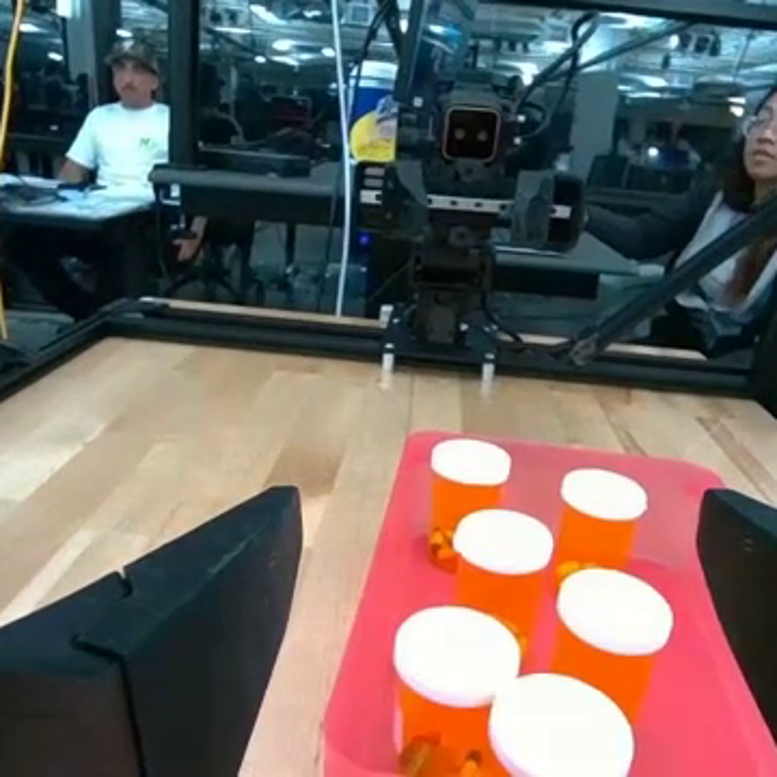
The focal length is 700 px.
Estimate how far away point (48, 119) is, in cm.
289.3
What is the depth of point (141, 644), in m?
0.062
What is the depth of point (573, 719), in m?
0.223
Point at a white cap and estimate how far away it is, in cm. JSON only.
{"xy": [555, 724], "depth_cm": 22.1}
